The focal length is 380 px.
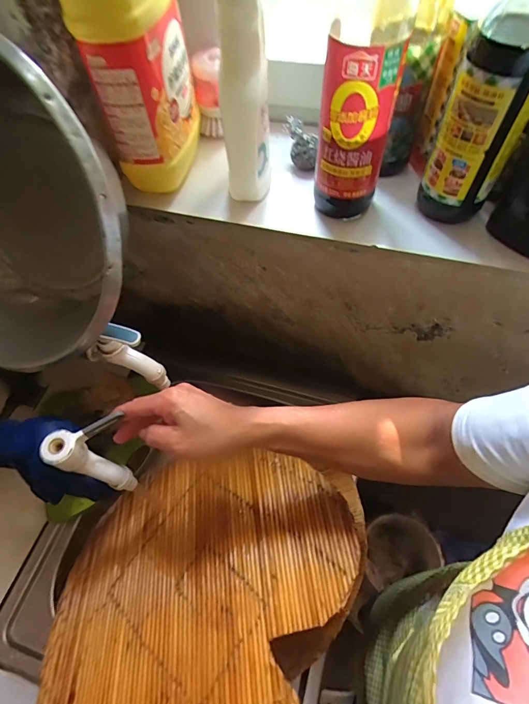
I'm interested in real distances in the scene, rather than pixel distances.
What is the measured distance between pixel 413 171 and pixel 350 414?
299 millimetres

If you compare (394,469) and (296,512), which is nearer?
(394,469)

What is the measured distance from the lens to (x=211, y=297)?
0.54 metres

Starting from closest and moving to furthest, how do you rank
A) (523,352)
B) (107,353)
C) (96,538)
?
1. (107,353)
2. (523,352)
3. (96,538)

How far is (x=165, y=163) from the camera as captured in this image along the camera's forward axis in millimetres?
395

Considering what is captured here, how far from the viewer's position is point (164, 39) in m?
0.34

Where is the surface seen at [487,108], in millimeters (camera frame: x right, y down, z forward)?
(174, -191, 297)

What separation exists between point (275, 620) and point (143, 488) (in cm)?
24.4

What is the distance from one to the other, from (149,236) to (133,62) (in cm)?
18.7

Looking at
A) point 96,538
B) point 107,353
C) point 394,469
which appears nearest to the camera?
point 394,469

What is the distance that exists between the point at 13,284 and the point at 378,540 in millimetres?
1006

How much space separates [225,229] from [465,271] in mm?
255

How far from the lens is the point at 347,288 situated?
1.478 feet

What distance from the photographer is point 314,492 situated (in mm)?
464

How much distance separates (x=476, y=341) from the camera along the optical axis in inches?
17.93

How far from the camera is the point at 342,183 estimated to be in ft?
1.20

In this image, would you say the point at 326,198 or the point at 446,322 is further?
the point at 446,322

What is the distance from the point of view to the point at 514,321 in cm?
41.5

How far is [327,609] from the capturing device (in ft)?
1.26

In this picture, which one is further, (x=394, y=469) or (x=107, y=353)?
(x=107, y=353)

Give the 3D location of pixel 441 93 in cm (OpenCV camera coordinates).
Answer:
(17.2, -25.2, 37.0)

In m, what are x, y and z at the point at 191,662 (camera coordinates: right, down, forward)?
(-0.074, 0.319, 0.388)

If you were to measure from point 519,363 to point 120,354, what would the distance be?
46.3cm
